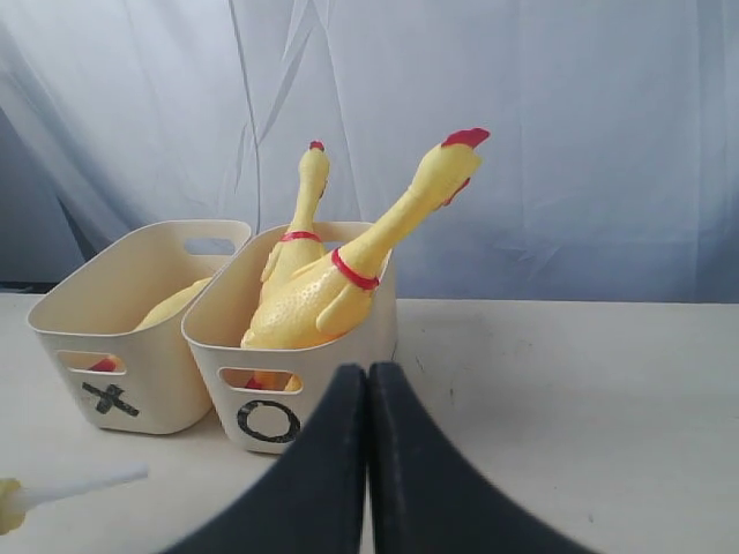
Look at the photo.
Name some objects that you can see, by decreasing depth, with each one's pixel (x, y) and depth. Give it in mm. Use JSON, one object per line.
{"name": "yellow rubber chicken", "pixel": [177, 301], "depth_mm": 670}
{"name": "yellow rubber chicken", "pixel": [299, 246], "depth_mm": 636}
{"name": "beige plastic bin", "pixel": [214, 327], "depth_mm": 587}
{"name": "beige plastic bin", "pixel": [147, 381], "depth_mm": 564}
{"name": "yellow rubber chicken", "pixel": [329, 297], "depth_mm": 481}

